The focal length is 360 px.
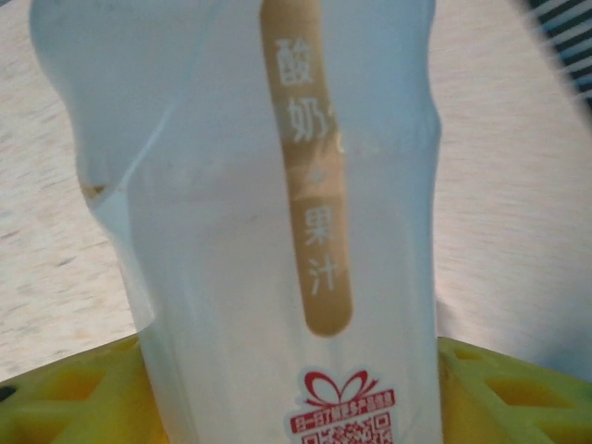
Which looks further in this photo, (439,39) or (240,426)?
(439,39)

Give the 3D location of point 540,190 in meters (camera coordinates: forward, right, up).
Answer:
(0.378, 0.259, 0.033)

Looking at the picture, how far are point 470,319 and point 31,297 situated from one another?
1.141 ft

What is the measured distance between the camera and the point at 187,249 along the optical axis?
0.201ft

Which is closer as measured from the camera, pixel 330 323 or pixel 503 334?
pixel 330 323

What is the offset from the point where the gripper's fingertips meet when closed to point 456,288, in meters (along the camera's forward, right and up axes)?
(0.238, 0.147, -0.027)

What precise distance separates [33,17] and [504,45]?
1.318 feet

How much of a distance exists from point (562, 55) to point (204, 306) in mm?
488

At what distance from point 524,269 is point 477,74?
201 mm

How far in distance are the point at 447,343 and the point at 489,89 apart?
0.351 meters

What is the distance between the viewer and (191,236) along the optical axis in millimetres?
61

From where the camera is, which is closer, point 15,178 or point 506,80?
point 15,178

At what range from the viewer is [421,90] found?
31.6cm

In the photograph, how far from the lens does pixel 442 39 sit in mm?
332

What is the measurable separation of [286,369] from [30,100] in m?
0.238

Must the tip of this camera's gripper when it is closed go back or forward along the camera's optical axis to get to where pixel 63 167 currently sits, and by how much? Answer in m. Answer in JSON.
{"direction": "forward", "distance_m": 0.125}

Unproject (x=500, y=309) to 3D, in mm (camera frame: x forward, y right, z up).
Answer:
(352, 202, -87)

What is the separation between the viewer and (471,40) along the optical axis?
345 millimetres

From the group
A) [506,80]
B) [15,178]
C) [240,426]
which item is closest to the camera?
[240,426]

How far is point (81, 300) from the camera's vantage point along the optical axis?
0.220m

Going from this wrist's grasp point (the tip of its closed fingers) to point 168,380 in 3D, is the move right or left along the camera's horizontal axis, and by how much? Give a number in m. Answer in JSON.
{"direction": "left", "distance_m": 0.025}

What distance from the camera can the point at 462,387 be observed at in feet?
0.210

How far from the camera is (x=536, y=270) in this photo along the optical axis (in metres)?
0.373

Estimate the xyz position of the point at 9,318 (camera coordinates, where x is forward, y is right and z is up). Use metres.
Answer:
(0.206, -0.166, -0.056)

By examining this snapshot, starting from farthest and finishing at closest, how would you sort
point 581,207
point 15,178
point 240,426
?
point 581,207 > point 15,178 > point 240,426

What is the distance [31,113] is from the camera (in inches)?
8.37

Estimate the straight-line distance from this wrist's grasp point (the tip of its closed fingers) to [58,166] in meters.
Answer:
0.203
